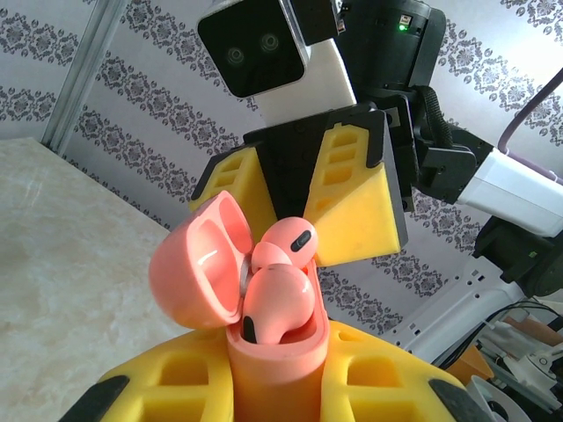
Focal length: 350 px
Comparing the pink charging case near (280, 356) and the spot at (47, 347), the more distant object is the spot at (47, 347).
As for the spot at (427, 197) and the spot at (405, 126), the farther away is the spot at (427, 197).
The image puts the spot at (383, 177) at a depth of twelve centimetres.
